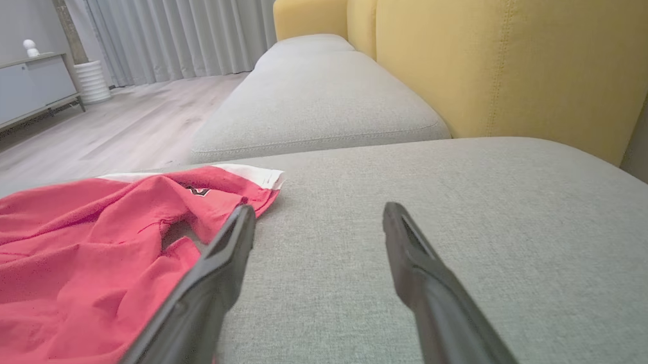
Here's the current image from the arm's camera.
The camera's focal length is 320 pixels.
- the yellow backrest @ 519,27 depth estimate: 0.513 meters.
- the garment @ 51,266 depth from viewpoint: 0.226 meters.
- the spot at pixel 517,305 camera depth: 0.205 meters.
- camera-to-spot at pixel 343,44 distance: 1.808 meters.
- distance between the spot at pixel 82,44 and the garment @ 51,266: 3.839 meters.
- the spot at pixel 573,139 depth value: 0.584 meters.
